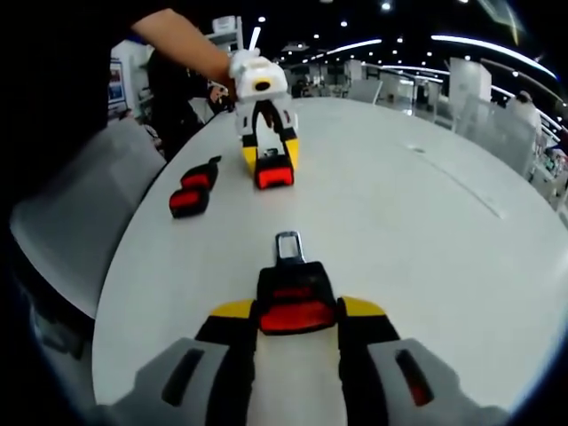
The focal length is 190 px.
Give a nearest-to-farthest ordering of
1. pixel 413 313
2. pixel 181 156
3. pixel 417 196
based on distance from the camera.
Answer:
1. pixel 413 313
2. pixel 417 196
3. pixel 181 156

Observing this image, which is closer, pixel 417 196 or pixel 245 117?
pixel 417 196

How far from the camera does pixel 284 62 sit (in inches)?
189.91

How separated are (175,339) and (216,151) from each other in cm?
42.6

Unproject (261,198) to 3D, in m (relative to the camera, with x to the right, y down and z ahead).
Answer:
(-0.038, -0.025, 0.242)

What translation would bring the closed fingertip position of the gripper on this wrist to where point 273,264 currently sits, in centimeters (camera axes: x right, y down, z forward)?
(-1.9, -2.1, 3.6)

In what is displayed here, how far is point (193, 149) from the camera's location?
48.3 cm

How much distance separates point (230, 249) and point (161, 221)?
138 millimetres

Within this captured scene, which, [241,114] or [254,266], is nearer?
[254,266]

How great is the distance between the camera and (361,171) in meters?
0.280

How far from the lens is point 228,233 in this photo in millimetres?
195

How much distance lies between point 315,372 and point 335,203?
17.9 cm

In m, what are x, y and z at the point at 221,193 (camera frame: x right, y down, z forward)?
(-0.102, -0.036, 0.263)

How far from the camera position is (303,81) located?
504.1 centimetres

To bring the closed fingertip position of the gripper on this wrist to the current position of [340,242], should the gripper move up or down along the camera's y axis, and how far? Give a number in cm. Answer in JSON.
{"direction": "up", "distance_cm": 3.7}

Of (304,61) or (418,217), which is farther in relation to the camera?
(304,61)

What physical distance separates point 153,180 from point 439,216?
1.824 feet

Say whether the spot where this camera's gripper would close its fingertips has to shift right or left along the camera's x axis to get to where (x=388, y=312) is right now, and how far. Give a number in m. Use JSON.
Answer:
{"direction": "right", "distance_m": 0.070}

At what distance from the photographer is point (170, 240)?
7.64 inches

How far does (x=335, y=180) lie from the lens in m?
0.262

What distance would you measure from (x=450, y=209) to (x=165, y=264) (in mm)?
370

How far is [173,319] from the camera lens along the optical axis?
11.9 centimetres

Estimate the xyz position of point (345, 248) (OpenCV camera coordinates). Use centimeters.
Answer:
(5.2, 2.9, 16.9)

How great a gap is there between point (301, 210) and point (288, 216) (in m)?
0.017

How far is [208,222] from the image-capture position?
214 millimetres

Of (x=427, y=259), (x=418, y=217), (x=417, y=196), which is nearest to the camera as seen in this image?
(x=427, y=259)

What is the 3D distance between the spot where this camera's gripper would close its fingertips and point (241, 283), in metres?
0.051
